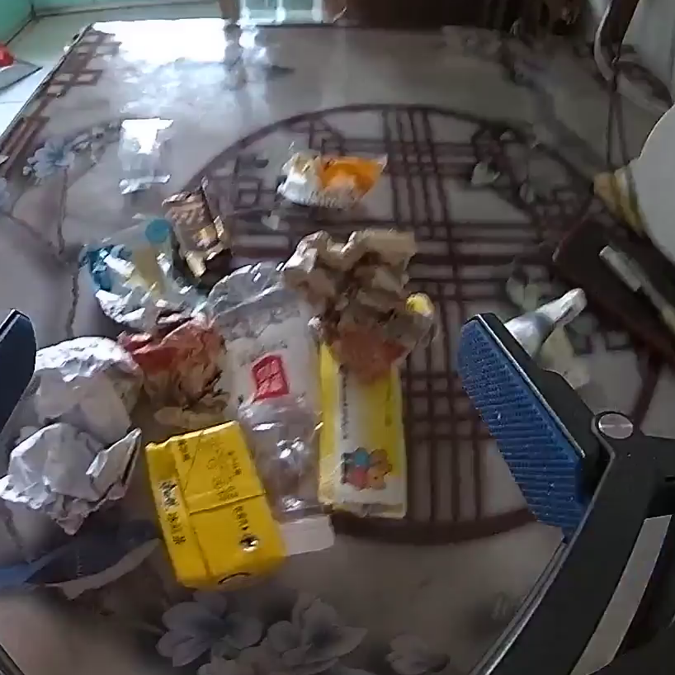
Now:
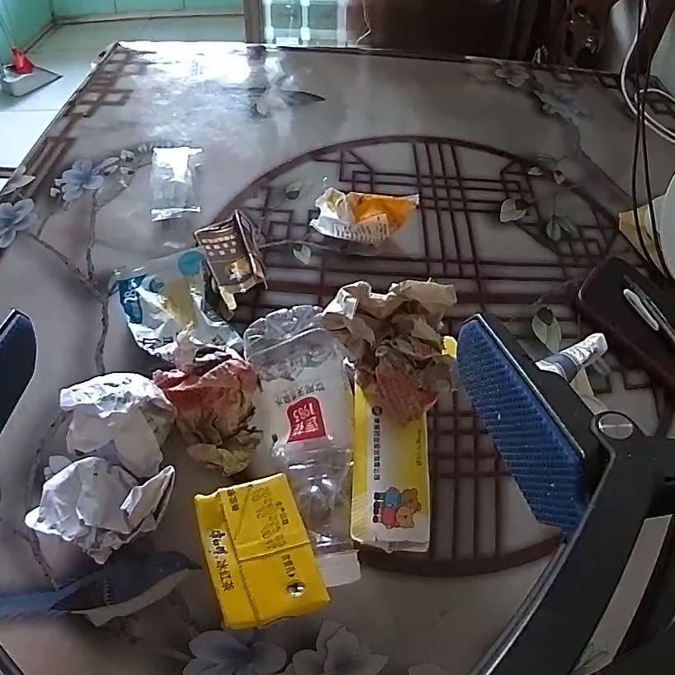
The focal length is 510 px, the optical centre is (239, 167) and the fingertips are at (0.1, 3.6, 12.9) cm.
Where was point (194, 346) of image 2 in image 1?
[157, 308]
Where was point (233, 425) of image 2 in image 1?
[199, 387]
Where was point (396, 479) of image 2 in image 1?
[365, 439]
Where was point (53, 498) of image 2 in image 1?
[20, 465]
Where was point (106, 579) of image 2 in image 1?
[77, 551]
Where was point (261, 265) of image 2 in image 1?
[229, 231]
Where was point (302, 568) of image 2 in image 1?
[256, 522]
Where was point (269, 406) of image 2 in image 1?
[234, 366]
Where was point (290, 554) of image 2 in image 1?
[243, 505]
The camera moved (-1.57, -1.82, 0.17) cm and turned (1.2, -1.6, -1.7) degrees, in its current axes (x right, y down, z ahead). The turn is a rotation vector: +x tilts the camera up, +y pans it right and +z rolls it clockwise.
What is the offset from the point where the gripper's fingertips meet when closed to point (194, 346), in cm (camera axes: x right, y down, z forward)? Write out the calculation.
In image 1: (157, 308)
Lens distortion: too large to triangulate
Depth ≈ 28.4 cm
Right of the camera ≈ -2.6 cm
Down from the camera ≈ 10.5 cm
Offset = (right, down, depth) − fingertips = (-2.6, 10.5, 28.4) − (0.1, 3.6, 12.9) = (-2.7, 6.9, 15.5) cm
Between the fingers? no
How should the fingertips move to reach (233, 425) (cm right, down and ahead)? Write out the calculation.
In image 1: (199, 387)
Lens distortion: too large to triangulate
Depth ≈ 26.9 cm
Right of the camera ≈ -0.3 cm
Down from the camera ≈ 15.0 cm
Offset = (right, down, depth) − fingertips = (-0.3, 15.0, 26.9) − (0.1, 3.6, 12.9) = (-0.4, 11.4, 14.0) cm
Between the fingers? no
